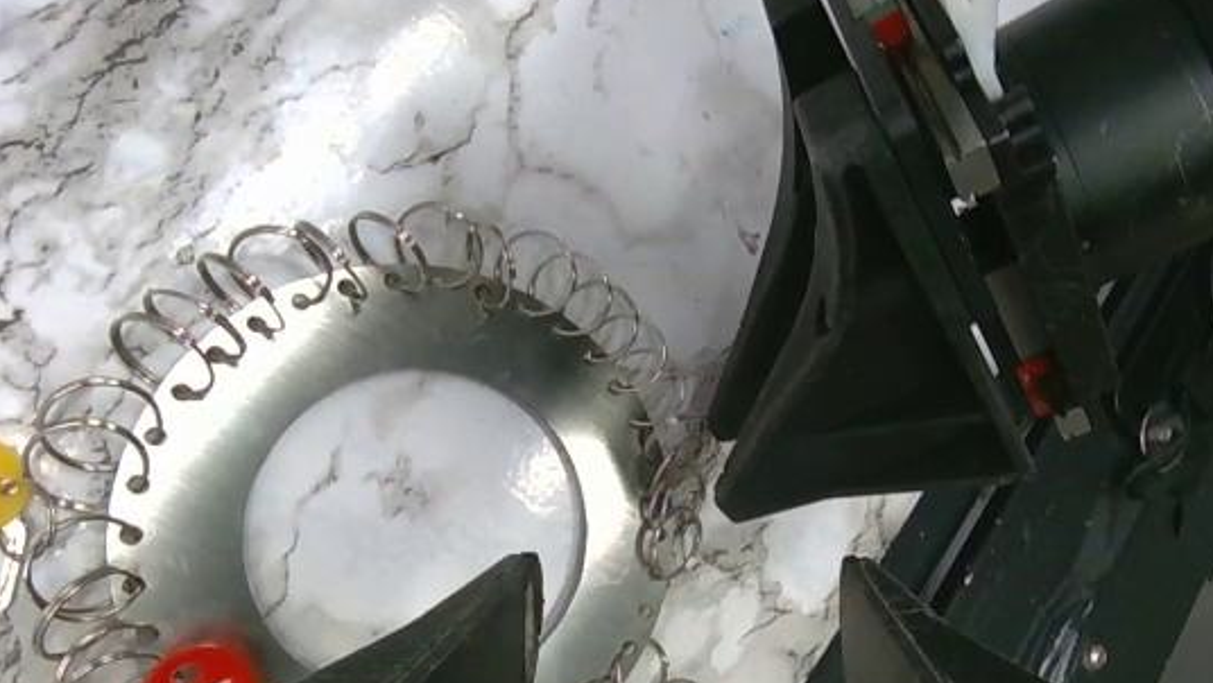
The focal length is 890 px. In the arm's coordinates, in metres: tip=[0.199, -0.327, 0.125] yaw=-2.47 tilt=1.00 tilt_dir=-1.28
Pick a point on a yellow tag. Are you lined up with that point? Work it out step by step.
Yellow tag: at (12, 489)
Spot straight below the gripper: (505, 542)
Gap right in the image ≈ -0.108 m
Gap up in the image ≈ 0.015 m
Image right, in the arm's axes = (cos(yaw), sin(yaw)) = (cos(-2.47), sin(-2.47)) = (-0.783, -0.622)
Image up, in the arm's axes = (-sin(yaw), cos(yaw)) = (0.622, -0.783)
Move = gap right × image right + gap up × image up = -0.108 × (-0.783, -0.622) + 0.015 × (0.622, -0.783) = (0.094, 0.055) m
New position = tip + move = (0.199, -0.327) + (0.094, 0.055) = (0.293, -0.272) m
Length of the move = √(0.094² + 0.055²) = 0.109 m
Lined up (within 0.02 m)? 0.109 ≥ 0.02, so no
